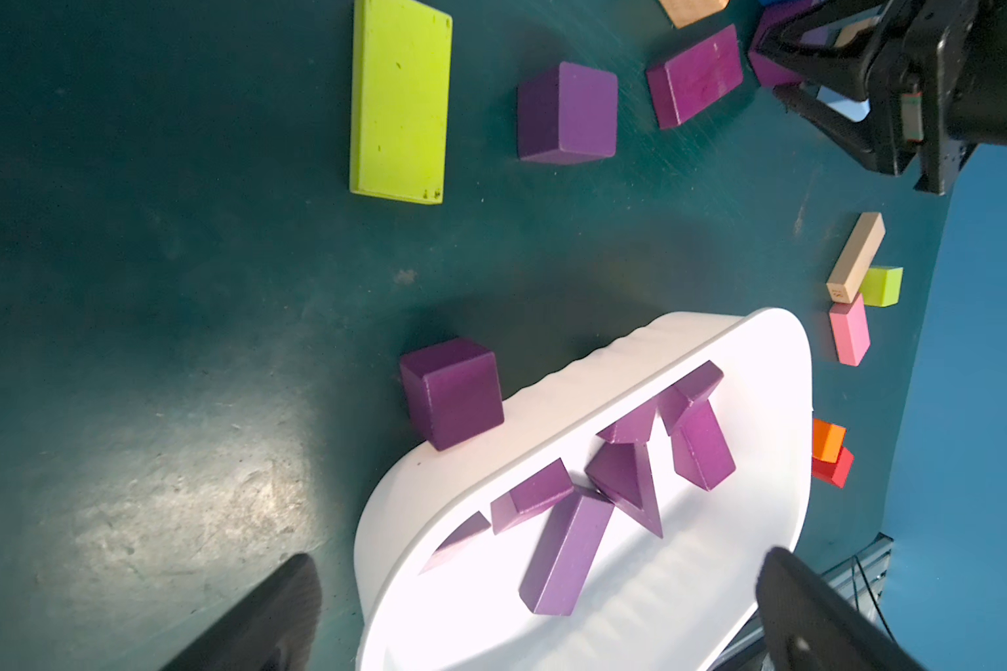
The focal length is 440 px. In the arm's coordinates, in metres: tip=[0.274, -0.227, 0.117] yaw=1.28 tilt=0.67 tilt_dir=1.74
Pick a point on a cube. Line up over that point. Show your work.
Cube: pixel (569, 101)
Spot straight below the gripper: (390, 405)
Gap right in the image ≈ 0.063 m
Gap up in the image ≈ 0.108 m
Image right, in the arm's axes = (cos(yaw), sin(yaw)) = (cos(1.28), sin(1.28)) = (0.287, 0.958)
Image up, in the arm's axes = (-sin(yaw), cos(yaw)) = (-0.958, 0.287)
Move = gap right × image right + gap up × image up = 0.063 × (0.287, 0.958) + 0.108 × (-0.958, 0.287) = (-0.085, 0.091) m
Target = tip + move = (0.274, -0.227) + (-0.085, 0.091) = (0.189, -0.136) m
Length of the move = √((-0.085)² + 0.091²) = 0.125 m
Lined up to begin with (within 0.02 m)? 0.125 ≥ 0.02, so no
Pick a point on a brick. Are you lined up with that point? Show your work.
Brick: pixel (700, 74)
Spot straight below the gripper: (390, 405)
Gap right in the image ≈ 0.157 m
Gap up in the image ≈ 0.136 m
Image right, in the arm's axes = (cos(yaw), sin(yaw)) = (cos(1.28), sin(1.28)) = (0.287, 0.958)
Image up, in the arm's axes = (-sin(yaw), cos(yaw)) = (-0.958, 0.287)
Move = gap right × image right + gap up × image up = 0.157 × (0.287, 0.958) + 0.136 × (-0.958, 0.287) = (-0.085, 0.189) m
Target = tip + move = (0.274, -0.227) + (-0.085, 0.189) = (0.189, -0.038) m
Length of the move = √((-0.085)² + 0.189²) = 0.207 m
Lined up (within 0.02 m)? 0.207 ≥ 0.02, so no
